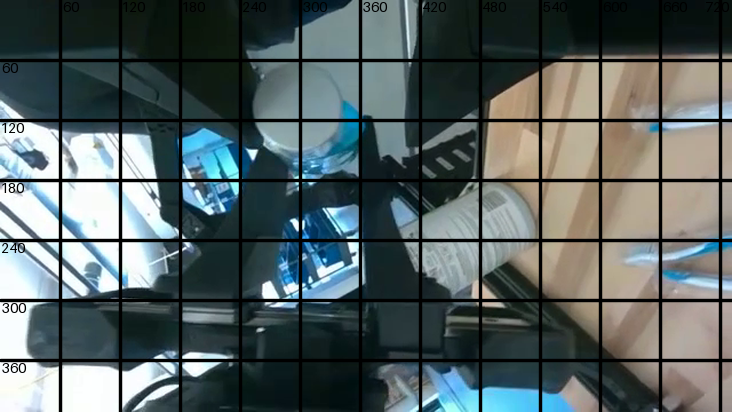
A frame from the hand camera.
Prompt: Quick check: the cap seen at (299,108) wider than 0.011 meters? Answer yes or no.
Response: yes

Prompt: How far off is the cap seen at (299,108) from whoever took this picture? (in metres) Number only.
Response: 0.095

